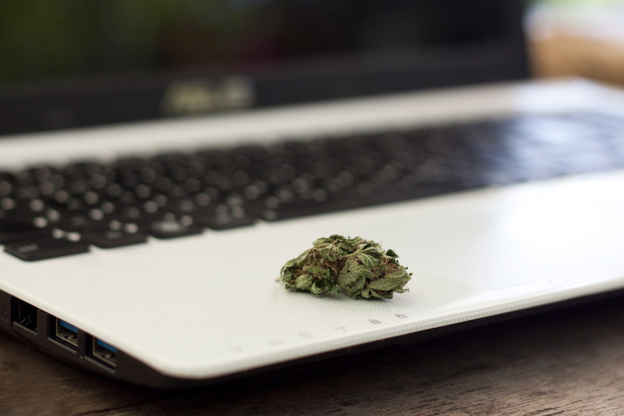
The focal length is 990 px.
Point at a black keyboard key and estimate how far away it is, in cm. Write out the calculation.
Pixel: (45, 249)
Endpoints: (4, 250), (88, 247)
Size in the image = √((88 - 4)² + (250 - 247)²) = 84 px
Actual size ≈ 1.8 cm
Distance = focal length × actual size / size in the image = 990 × 1.8 / 84 = 21.2 cm
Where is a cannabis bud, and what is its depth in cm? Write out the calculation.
Pixel: (347, 269)
Endpoints: (282, 266), (410, 274)
Size in the image = √((410 - 282)² + (274 - 266)²) = 128 px
Actual size ≈ 2.5 cm
Distance = focal length × actual size / size in the image = 990 × 2.5 / 128 = 19.3 cm
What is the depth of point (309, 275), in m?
0.19
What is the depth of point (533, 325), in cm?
22.7
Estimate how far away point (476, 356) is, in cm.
21.1
